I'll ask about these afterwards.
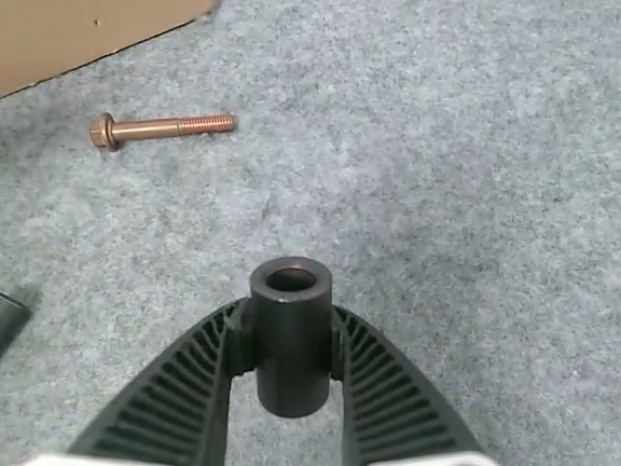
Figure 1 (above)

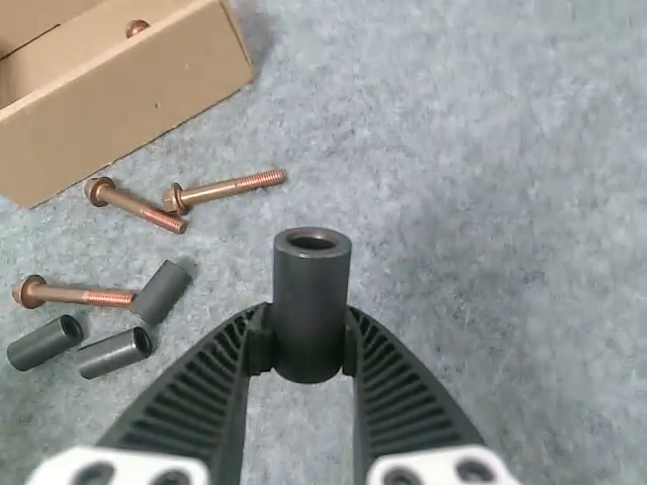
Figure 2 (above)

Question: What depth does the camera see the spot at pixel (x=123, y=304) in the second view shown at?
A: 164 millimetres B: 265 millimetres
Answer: B

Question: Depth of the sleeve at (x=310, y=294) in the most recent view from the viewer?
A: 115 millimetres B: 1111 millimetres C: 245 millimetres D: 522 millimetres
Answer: A

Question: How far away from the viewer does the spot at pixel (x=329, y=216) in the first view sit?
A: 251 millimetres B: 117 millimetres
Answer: A

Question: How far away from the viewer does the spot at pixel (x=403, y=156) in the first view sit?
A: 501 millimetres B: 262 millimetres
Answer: B

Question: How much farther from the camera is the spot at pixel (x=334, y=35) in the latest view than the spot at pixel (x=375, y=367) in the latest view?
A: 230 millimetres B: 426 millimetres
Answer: A

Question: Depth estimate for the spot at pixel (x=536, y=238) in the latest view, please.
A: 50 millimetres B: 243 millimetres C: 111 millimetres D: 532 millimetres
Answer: B

